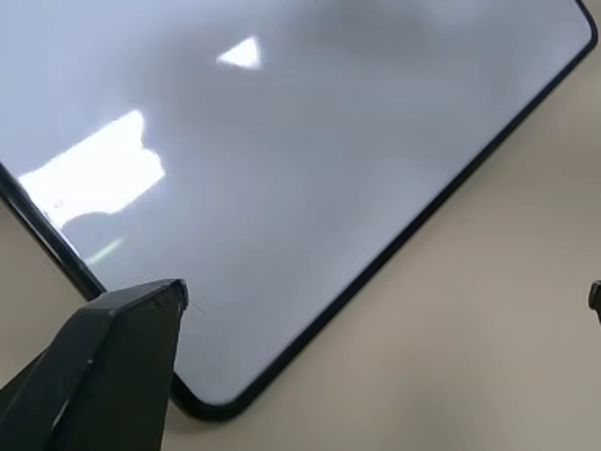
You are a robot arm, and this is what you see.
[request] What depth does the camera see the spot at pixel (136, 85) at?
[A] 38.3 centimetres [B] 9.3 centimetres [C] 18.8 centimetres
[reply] C
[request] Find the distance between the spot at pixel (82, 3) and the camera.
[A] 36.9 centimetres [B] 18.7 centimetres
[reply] B
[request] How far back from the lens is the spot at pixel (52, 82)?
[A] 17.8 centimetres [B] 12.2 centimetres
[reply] A
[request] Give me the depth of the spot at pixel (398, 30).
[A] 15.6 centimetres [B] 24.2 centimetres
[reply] B
